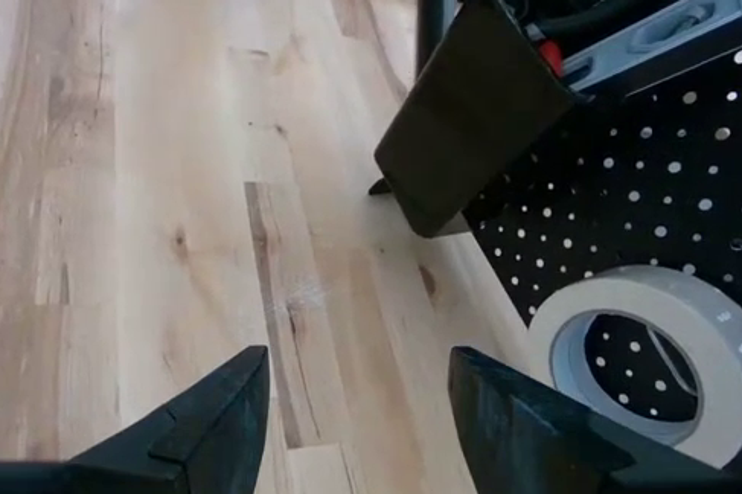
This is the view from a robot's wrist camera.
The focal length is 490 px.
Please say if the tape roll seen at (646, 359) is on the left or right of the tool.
right

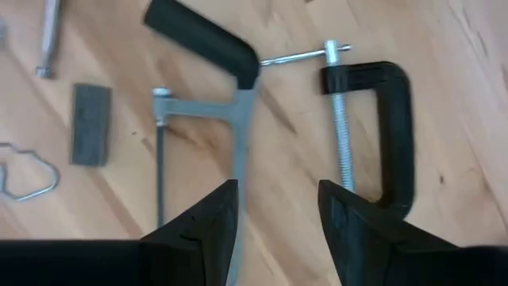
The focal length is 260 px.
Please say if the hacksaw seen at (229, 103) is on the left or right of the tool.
left

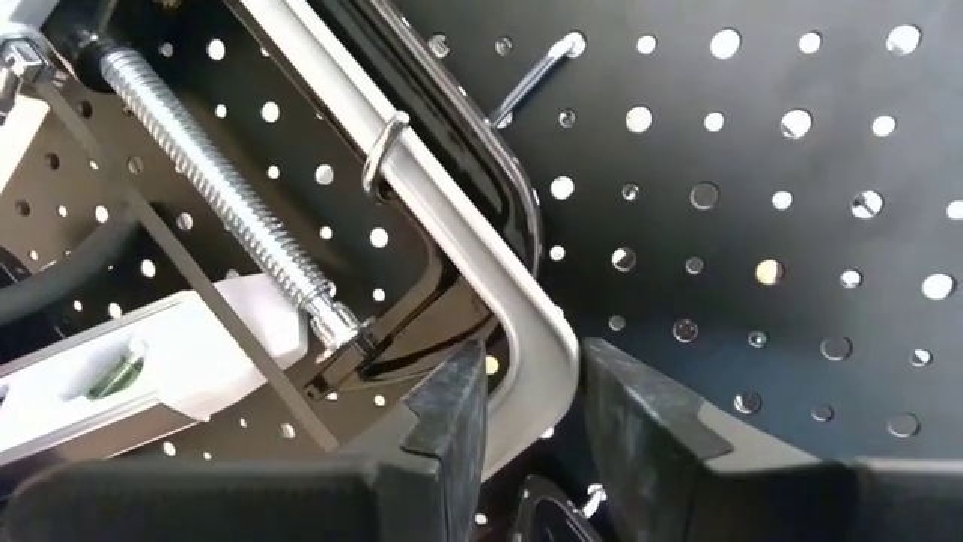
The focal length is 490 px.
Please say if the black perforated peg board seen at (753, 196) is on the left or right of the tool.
right

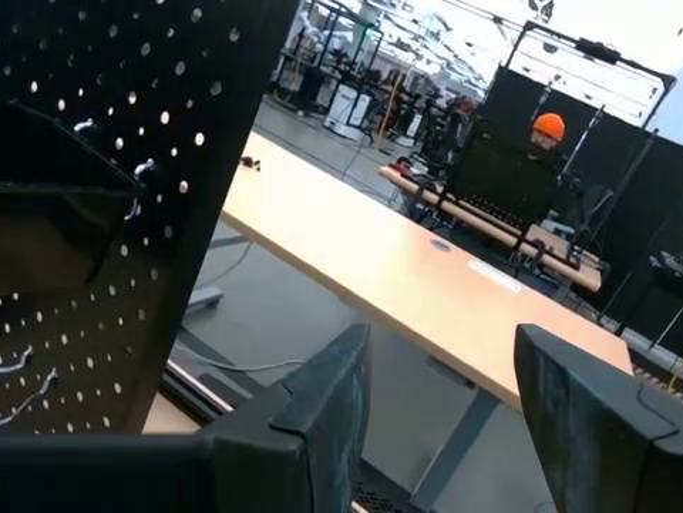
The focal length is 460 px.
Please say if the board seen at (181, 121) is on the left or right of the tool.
left

